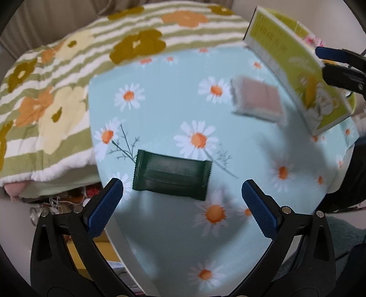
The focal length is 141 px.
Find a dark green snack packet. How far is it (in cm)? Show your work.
Pixel: (171, 176)
Endpoints: (134, 169), (208, 181)
Size in pixels = √((208 − 134)² + (181 − 169)²) = 75 px
Physical size ≈ 9.8 cm
Depth = focal length × physical size ÷ size in pixels = 141 × 9.8 ÷ 75 = 18.4 cm
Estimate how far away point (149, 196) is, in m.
0.169
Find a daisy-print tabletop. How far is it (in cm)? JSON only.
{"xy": [240, 240], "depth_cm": 15.2}
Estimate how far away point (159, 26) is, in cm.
58.7
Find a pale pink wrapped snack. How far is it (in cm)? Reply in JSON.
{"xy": [258, 100], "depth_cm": 20.0}
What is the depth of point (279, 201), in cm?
17.1
